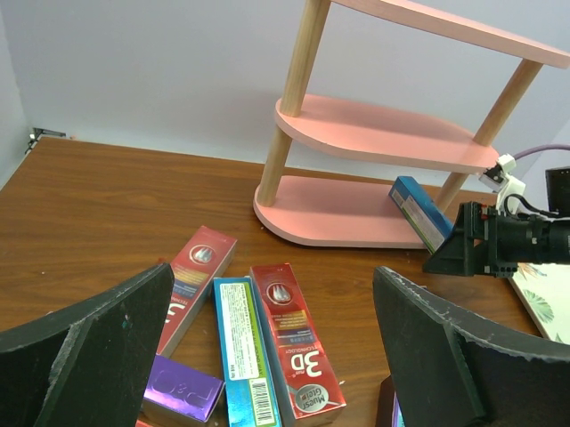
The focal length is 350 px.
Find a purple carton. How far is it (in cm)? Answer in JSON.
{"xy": [183, 395], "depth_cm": 30.9}
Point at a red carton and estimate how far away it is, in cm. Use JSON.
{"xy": [309, 395], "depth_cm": 34.9}
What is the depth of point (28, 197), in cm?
50.6
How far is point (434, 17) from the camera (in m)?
0.360
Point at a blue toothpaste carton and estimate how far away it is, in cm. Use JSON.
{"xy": [250, 391], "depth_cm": 33.7}
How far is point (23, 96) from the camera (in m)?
0.613
